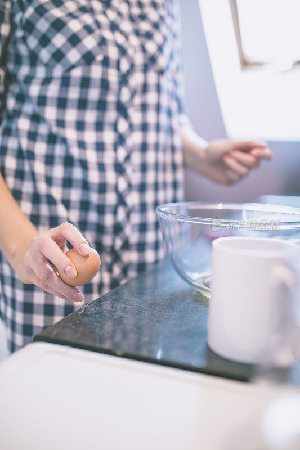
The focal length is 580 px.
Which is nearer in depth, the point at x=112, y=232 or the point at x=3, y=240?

The point at x=3, y=240.

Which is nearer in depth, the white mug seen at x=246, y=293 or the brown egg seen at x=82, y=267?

The white mug.

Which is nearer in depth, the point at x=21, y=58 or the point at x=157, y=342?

The point at x=157, y=342.

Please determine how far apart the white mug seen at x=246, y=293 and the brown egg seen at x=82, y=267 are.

7 inches.

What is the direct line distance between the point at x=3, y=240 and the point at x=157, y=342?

10 inches.

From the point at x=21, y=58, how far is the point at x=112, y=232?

11 inches.

